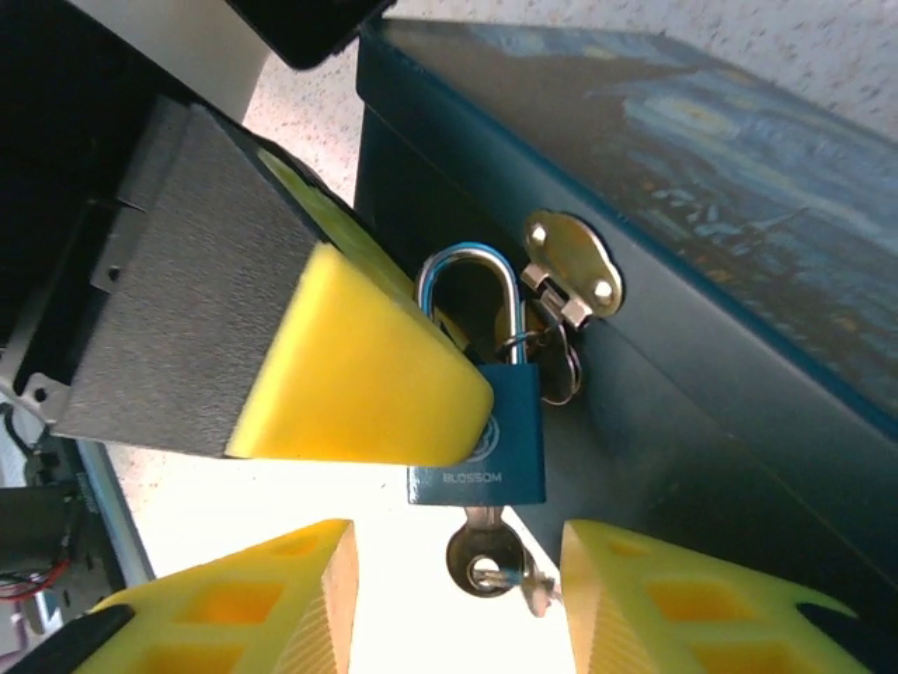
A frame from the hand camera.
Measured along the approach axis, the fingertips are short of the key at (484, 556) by 0.6 centimeters.
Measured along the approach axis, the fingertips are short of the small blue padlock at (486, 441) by 1.4 centimeters.
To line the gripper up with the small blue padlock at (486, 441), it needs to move 0.5 centimeters to the right.
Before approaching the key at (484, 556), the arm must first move 0.5 centimeters to the right and 0.9 centimeters down.
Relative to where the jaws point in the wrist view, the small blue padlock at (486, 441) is 1.1 centimeters up.
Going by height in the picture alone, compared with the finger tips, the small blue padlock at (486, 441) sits higher.
